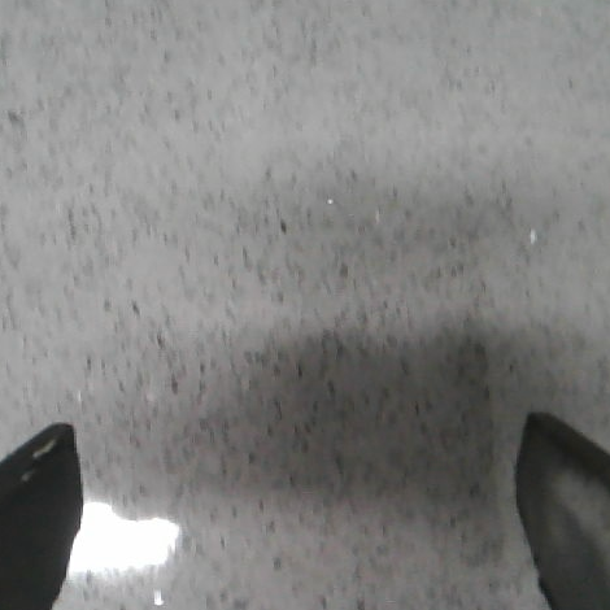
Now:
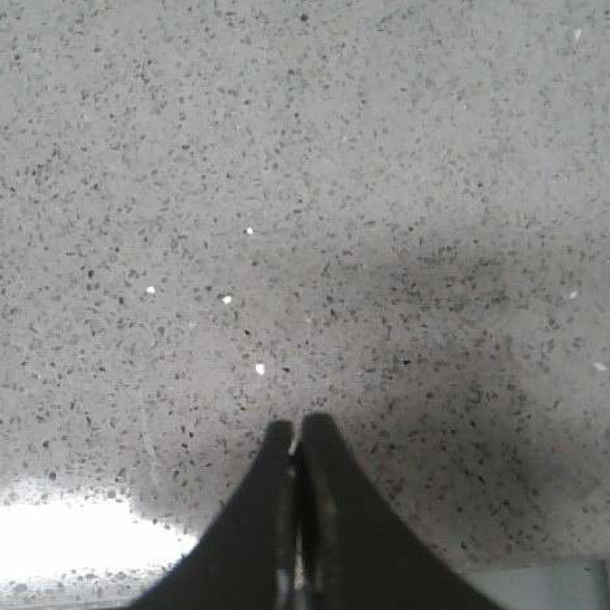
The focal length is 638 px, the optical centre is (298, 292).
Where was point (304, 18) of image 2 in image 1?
[343, 273]
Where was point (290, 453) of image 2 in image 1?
on the gripper
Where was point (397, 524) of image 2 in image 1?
on the gripper
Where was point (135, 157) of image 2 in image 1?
[147, 442]
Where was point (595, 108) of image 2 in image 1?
out of view
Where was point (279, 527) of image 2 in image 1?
on the gripper
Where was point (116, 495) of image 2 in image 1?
out of view
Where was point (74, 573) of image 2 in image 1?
out of view
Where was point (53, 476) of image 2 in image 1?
out of view
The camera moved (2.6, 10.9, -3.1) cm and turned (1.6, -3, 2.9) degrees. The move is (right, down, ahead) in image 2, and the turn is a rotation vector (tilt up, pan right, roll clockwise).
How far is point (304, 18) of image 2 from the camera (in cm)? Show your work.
Match in image 1: (343, 273)
Lens distortion: small
Corrected for the turn = (343, 273) rotated by (-1.6, 3, -2.9) degrees = (376, 288)
Shift in y = 288 - 18 = 270 px
Pixels from centre = 288 - 292 = -4 px
Depth = (focal length * move down - pixels from centre * move ahead) / shift = (638 * 10.9 - (-4) * (-3.1)) / 270 = (6954.2 - 12.4) / 270 = 6941.8 / 270 = 25.7 cm
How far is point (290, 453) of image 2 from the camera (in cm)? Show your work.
Match in image 1: it moves with the camera, so can't triangulate
Depth by eye ~ 9.8 cm
